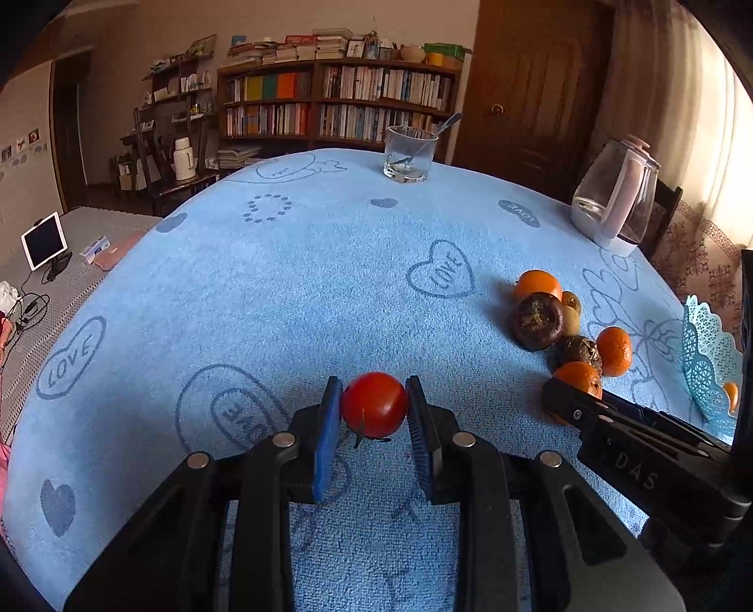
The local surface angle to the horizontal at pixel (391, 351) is 0 degrees.
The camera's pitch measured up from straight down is 46 degrees.
